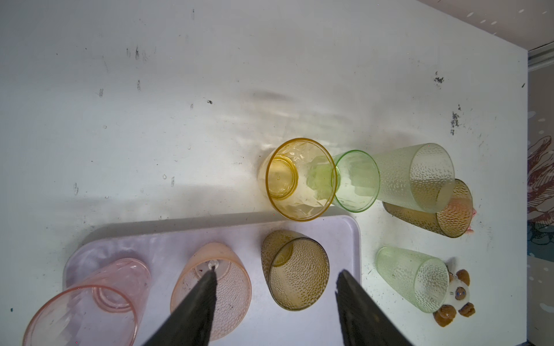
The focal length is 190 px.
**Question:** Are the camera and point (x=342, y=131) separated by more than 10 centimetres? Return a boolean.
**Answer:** True

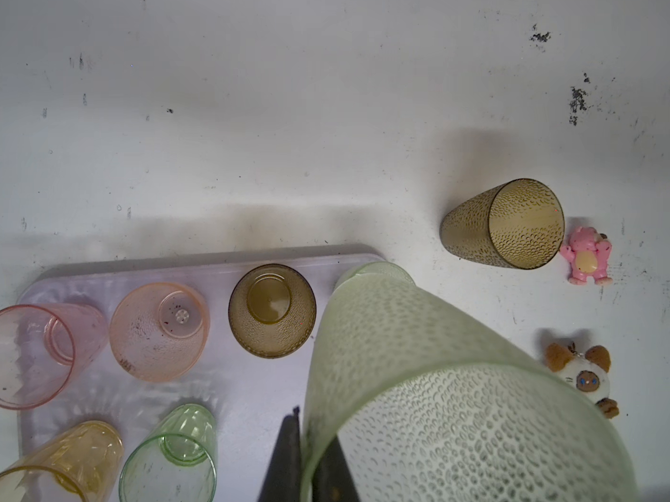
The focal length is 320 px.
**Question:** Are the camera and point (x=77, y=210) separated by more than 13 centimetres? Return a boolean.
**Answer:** True

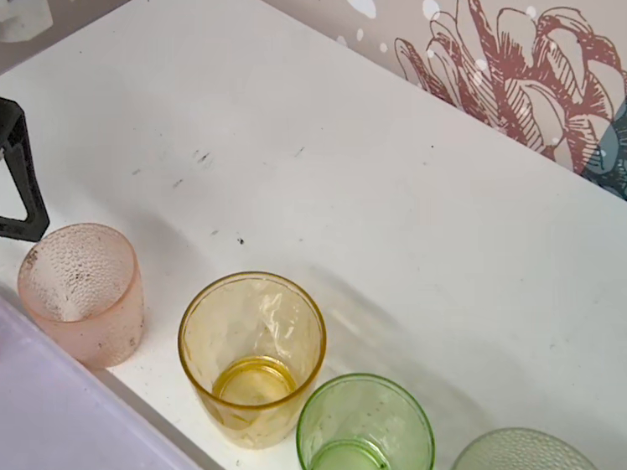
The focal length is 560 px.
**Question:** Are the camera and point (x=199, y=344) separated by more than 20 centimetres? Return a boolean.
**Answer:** True

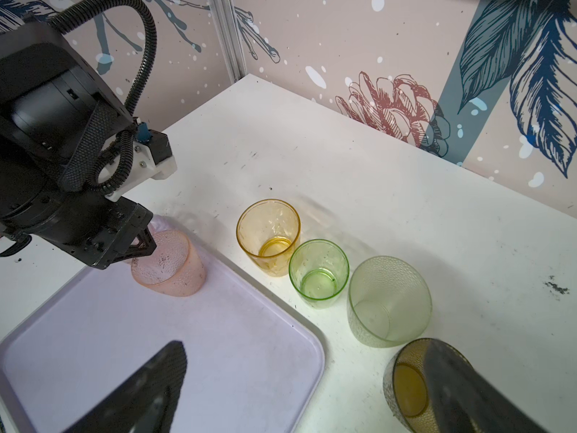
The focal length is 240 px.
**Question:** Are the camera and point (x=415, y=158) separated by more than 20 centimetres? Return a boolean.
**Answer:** True

